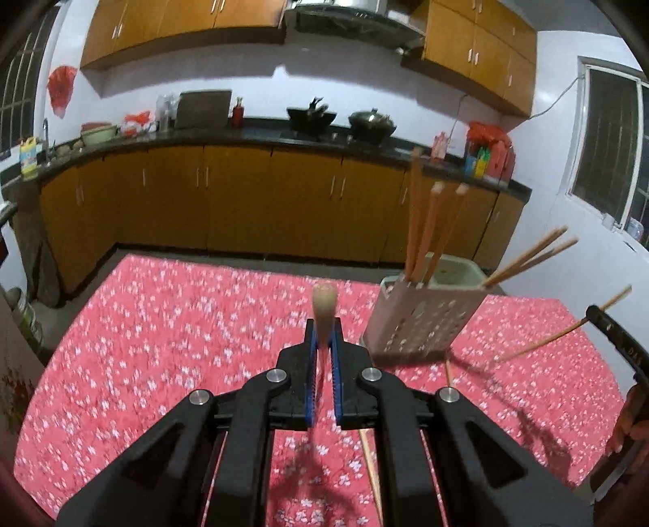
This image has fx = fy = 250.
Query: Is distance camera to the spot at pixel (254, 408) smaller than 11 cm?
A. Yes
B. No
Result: A. Yes
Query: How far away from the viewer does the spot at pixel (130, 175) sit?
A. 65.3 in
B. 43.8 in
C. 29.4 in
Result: B. 43.8 in
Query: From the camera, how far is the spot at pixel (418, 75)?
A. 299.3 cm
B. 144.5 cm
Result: B. 144.5 cm
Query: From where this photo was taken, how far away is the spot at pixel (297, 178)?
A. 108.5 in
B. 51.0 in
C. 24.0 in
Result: B. 51.0 in
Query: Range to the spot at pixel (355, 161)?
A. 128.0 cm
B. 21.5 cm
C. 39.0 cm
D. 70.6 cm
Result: A. 128.0 cm
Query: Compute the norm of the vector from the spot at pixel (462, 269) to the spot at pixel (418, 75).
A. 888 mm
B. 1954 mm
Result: B. 1954 mm
